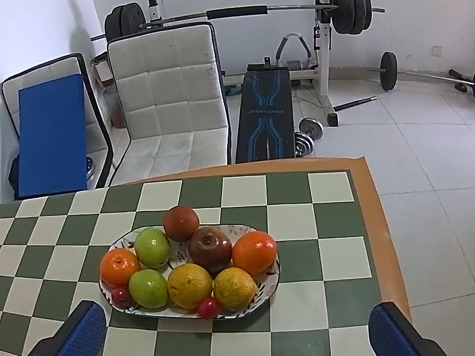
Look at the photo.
**I need to know whether the dark red apple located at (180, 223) is narrow enough for fingers that open to 80 millimeters. Is it?**
Yep.

**The oval patterned plate located at (266, 283) is fixed in place; which horizontal direction should the dark red apple be shifted to reach it?**
right

**The oval patterned plate located at (266, 283) stays where it is. Does the dark red apple need to move up or down in the image to get there?**
down

